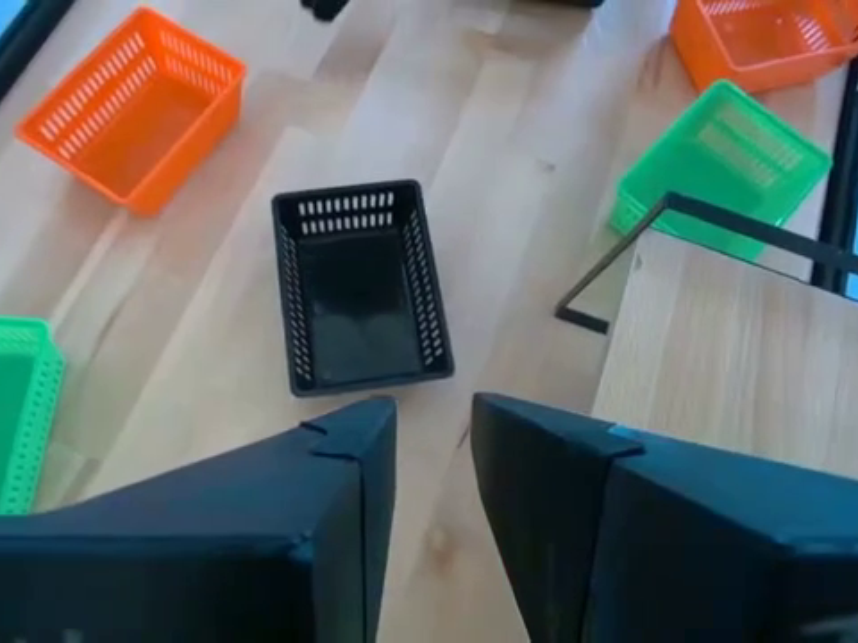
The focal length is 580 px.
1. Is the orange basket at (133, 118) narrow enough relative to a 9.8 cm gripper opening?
no
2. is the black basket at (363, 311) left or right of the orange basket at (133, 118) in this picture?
right
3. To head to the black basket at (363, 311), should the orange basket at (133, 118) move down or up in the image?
down
